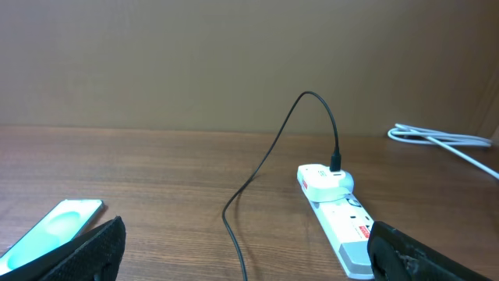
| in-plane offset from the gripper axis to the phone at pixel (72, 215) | Left by 24.9 centimetres, down by 17.3 centimetres |
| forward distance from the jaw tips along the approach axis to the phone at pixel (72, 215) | 20.4 centimetres |
